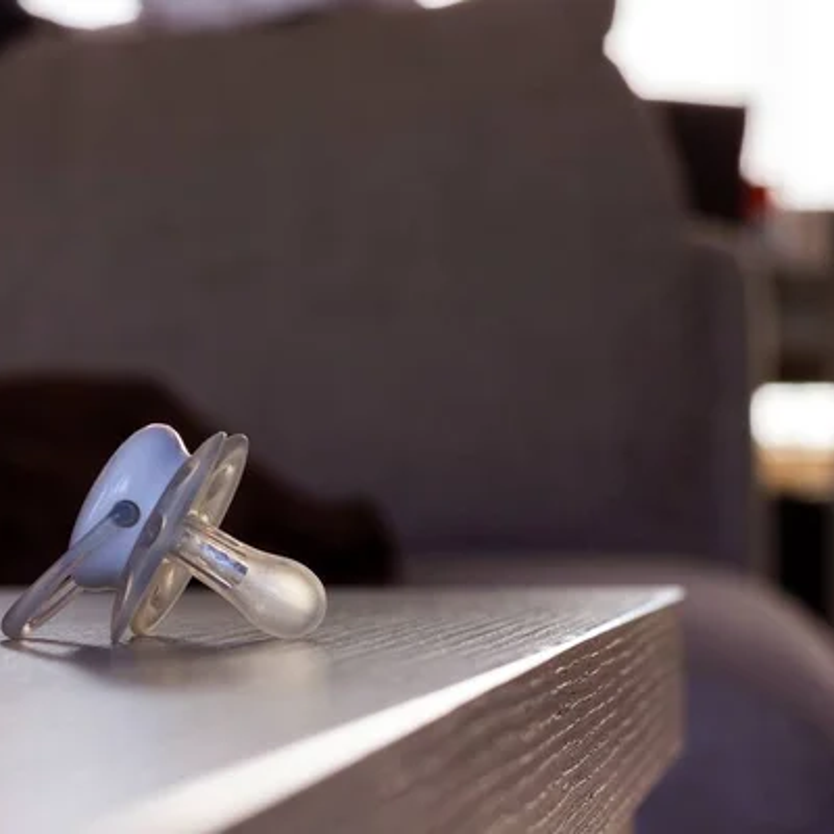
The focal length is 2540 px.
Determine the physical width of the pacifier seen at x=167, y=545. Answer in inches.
Close to 2 in.
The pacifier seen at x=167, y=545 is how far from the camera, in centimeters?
The pacifier seen at x=167, y=545 sits about 47 cm away.
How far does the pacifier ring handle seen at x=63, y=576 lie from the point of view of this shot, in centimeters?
That's 49 cm.
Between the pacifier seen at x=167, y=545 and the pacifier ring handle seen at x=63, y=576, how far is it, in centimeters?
3 cm or so.
